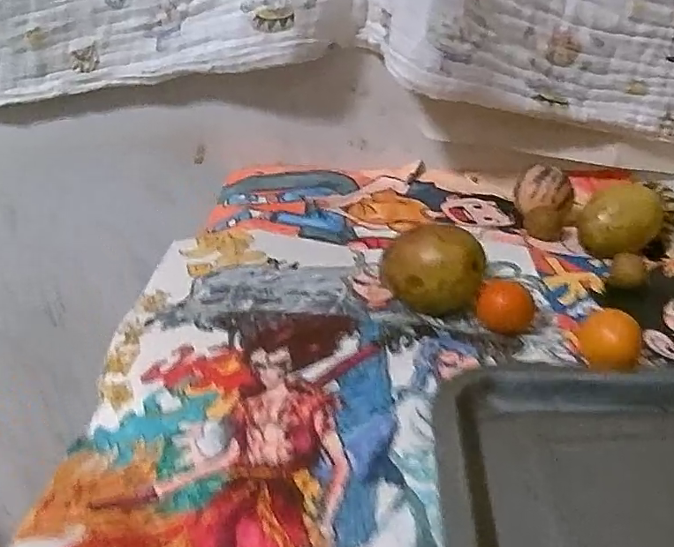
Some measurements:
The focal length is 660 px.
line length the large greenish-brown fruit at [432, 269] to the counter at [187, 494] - 18 cm
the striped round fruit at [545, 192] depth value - 50 cm
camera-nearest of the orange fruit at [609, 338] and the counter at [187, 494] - The counter
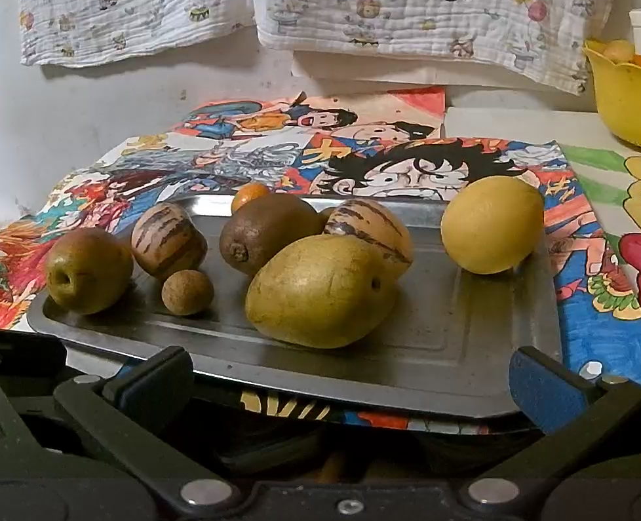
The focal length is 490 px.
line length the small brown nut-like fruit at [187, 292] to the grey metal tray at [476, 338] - 16 cm
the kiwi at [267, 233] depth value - 28 cm
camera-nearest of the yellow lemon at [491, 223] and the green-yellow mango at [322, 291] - The green-yellow mango
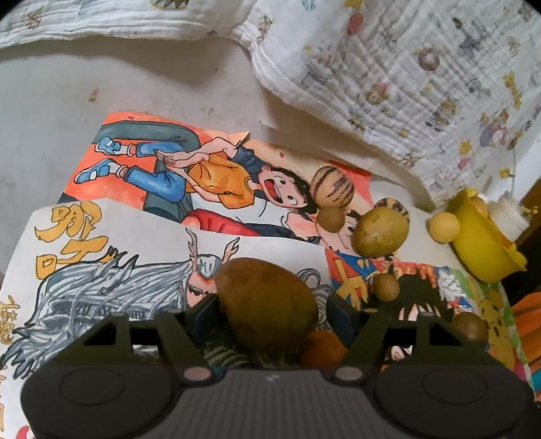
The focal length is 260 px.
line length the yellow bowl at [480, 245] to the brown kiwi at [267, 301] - 42 cm
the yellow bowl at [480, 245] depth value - 34 cm
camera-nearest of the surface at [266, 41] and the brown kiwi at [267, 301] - The brown kiwi at [267, 301]
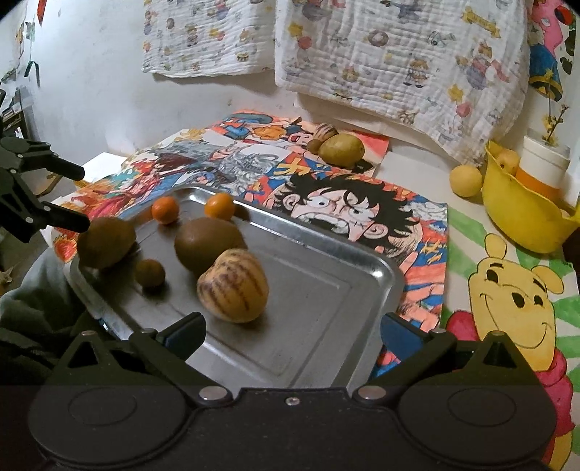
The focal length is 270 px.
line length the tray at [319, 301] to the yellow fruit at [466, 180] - 33 cm
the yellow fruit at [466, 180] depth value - 37 cm
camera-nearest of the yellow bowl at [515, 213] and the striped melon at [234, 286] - The striped melon
